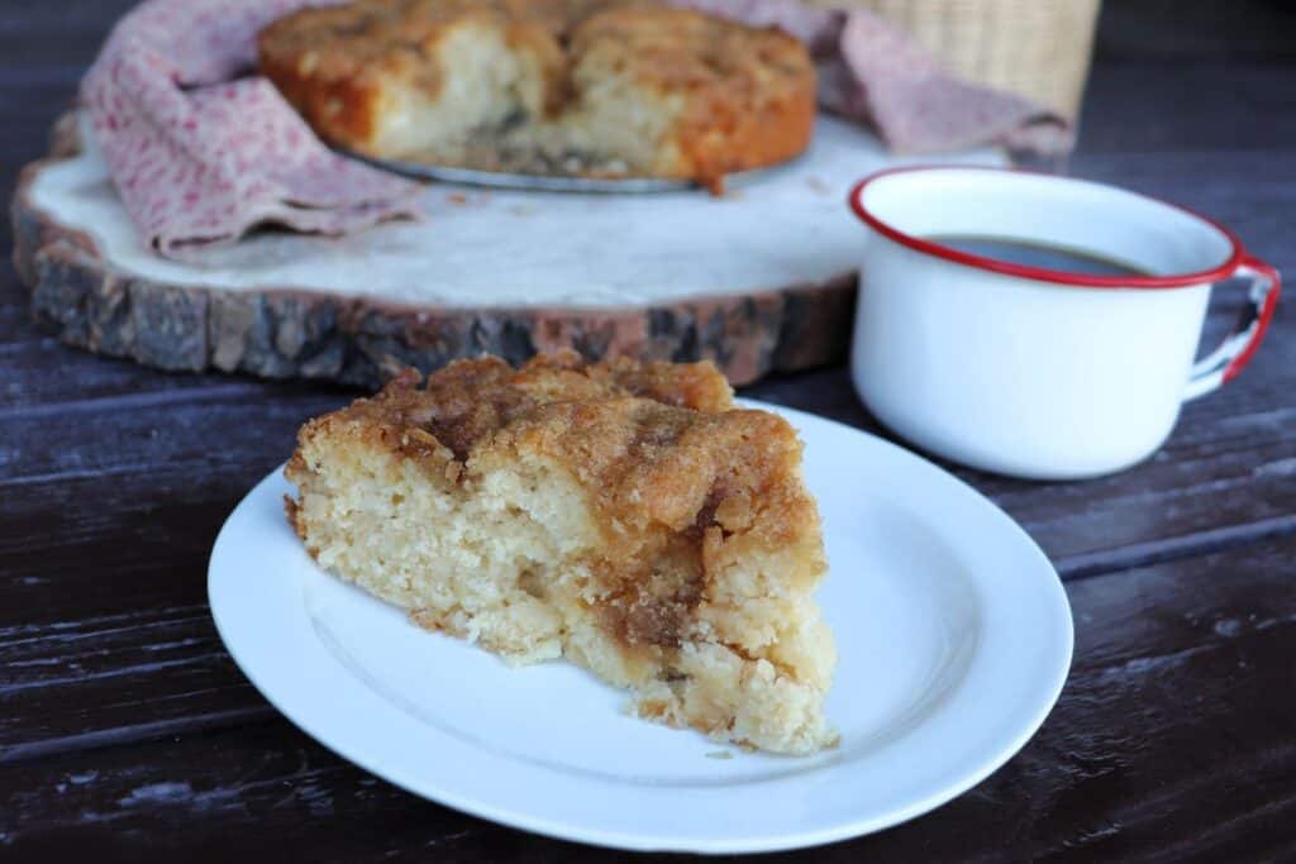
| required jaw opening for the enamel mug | 10.7 centimetres |
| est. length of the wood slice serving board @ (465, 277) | 28.5 centimetres |
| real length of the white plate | 16.6 centimetres |
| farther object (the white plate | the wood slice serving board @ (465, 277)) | the wood slice serving board |
